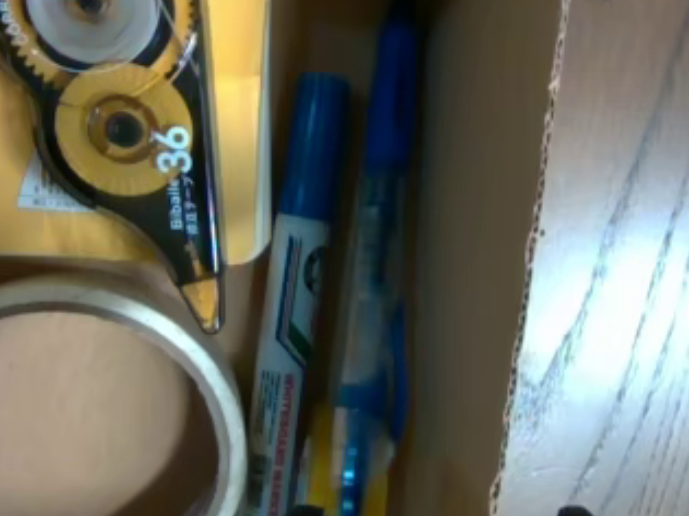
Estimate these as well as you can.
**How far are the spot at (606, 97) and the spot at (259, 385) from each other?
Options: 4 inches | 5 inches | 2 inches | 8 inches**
5 inches

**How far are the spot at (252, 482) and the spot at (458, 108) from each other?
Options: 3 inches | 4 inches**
4 inches

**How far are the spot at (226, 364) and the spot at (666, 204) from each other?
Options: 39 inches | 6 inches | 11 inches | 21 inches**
6 inches

